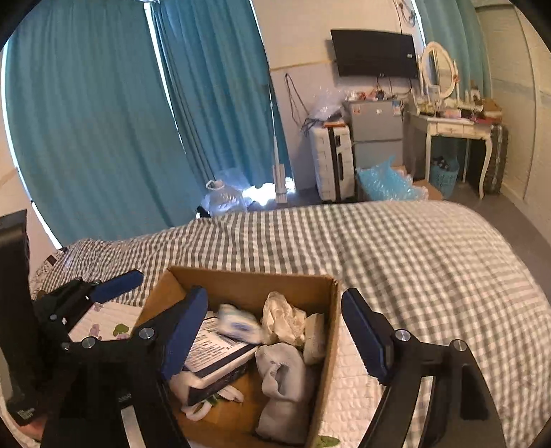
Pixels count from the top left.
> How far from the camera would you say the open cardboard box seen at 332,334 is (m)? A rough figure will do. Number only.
0.17
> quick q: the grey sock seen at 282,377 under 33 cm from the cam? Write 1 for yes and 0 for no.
1
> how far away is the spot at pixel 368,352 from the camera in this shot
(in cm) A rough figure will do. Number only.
8
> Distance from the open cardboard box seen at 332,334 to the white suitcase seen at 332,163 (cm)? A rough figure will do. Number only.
148
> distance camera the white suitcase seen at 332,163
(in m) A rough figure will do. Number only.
1.50
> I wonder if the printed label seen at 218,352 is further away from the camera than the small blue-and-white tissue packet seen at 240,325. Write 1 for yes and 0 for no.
0
